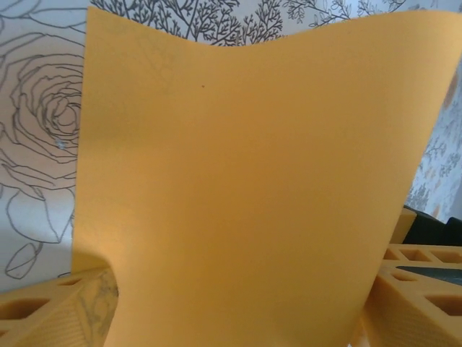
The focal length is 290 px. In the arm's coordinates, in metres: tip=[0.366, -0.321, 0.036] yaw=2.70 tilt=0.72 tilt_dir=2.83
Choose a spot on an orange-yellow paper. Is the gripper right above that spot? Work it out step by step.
Orange-yellow paper: at (246, 173)
Going straight down, the gripper lands at: (229, 276)
Gap right in the picture: about 0.012 m
Gap up in the picture: about 0.032 m
Picture right, in the arm's axes = (cos(yaw), sin(yaw)) = (cos(2.70), sin(2.70)) = (-0.904, 0.427)
Picture up, in the arm's axes = (-sin(yaw), cos(yaw)) = (-0.427, -0.904)
Move = gap right * picture right + gap up * picture up = 0.012 * (-0.904, 0.427) + 0.032 * (-0.427, -0.904) = (-0.025, -0.024) m
Target = tip + move = (0.366, -0.321) + (-0.025, -0.024) = (0.341, -0.345) m
Length of the move = sqrt((-0.025)^2 + (-0.024)^2) = 0.035 m
Lined up (within 0.02 m)? 0.035 >= 0.02, so no
